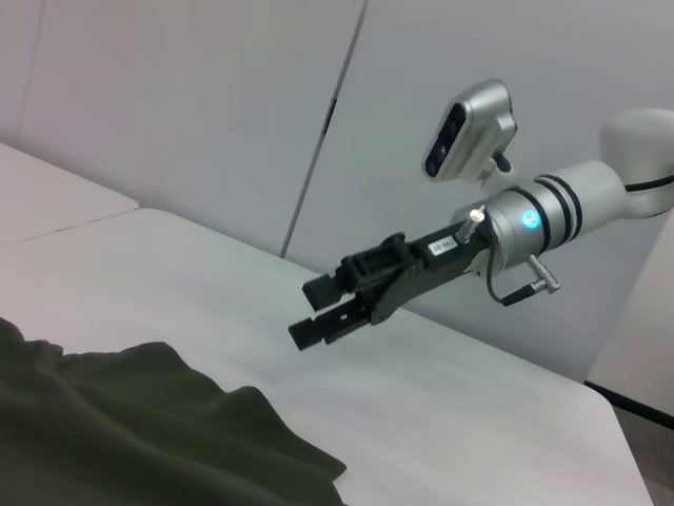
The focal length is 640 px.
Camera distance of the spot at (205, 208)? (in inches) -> 31.6 in
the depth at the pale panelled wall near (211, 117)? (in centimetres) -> 77.1 cm
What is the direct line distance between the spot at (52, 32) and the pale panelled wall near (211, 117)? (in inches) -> 8.9 in
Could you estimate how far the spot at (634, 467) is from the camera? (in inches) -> 22.7 in
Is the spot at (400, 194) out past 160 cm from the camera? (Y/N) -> N
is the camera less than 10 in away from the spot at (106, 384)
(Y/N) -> N
